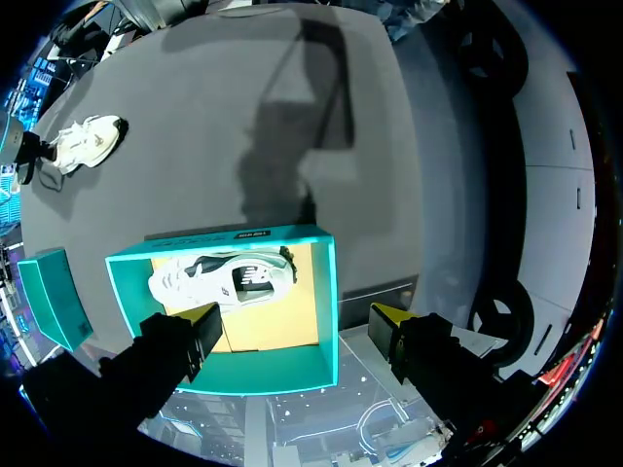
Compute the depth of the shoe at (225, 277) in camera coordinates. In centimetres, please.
28.8 cm

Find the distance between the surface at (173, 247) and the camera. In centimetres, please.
25.9 cm

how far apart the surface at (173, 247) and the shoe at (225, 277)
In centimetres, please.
9.1 cm

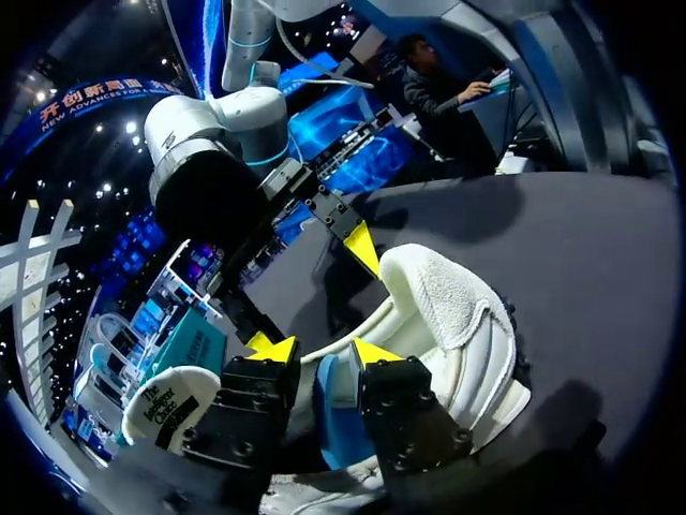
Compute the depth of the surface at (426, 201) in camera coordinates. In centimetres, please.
36.5 cm

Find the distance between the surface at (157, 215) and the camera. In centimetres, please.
10.9 cm

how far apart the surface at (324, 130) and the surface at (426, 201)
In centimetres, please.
229.2 cm

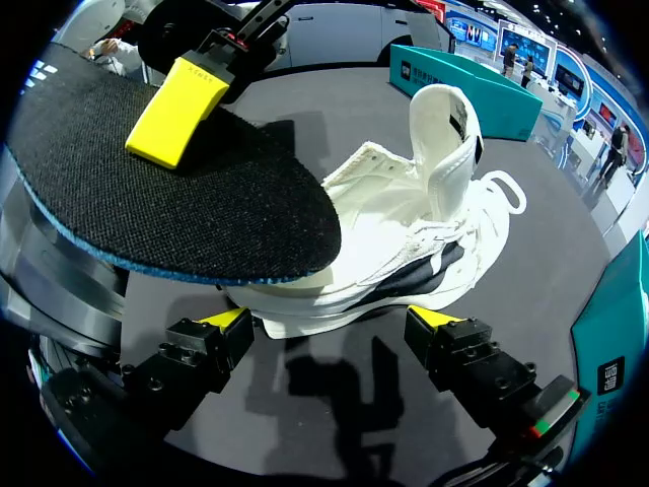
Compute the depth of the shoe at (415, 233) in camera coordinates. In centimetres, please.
9.6 cm

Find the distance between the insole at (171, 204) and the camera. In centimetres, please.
4.9 cm

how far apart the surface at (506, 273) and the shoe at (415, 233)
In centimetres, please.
19.9 cm

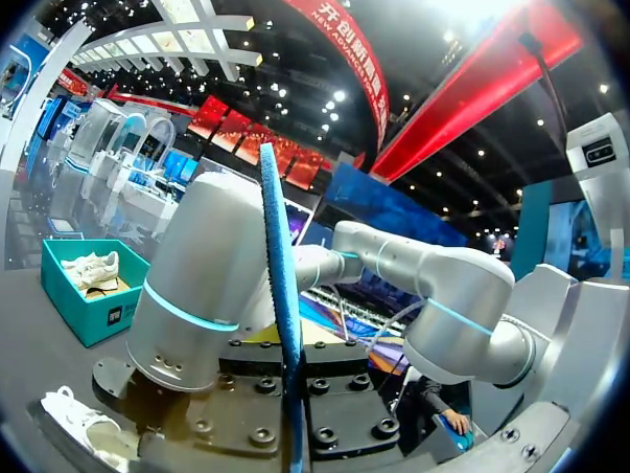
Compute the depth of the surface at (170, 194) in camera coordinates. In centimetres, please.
461.4 cm

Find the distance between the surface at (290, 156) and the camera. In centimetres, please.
623.5 cm

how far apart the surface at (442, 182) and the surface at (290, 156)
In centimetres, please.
443.5 cm

